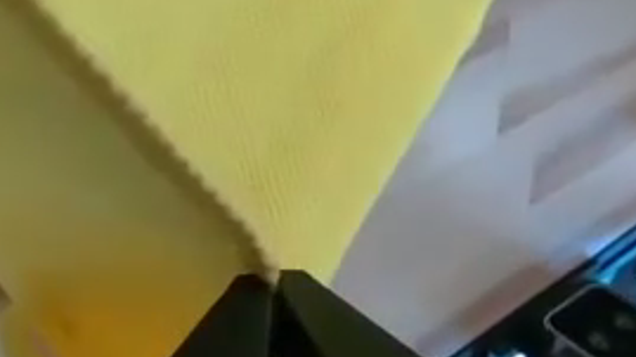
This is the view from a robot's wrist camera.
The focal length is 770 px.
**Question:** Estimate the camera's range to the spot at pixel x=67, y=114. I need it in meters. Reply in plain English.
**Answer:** 0.141 m or so.

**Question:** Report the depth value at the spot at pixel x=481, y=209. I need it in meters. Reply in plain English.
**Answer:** 0.292 m from the camera.

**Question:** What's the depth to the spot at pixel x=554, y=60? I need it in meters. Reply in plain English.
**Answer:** The depth is 0.285 m.

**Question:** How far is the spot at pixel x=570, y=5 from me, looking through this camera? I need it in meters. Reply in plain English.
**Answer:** 0.279 m or so.

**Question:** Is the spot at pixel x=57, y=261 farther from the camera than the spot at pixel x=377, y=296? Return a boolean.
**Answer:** False

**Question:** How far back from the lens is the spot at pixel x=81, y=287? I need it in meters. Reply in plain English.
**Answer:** 0.155 m, roughly.

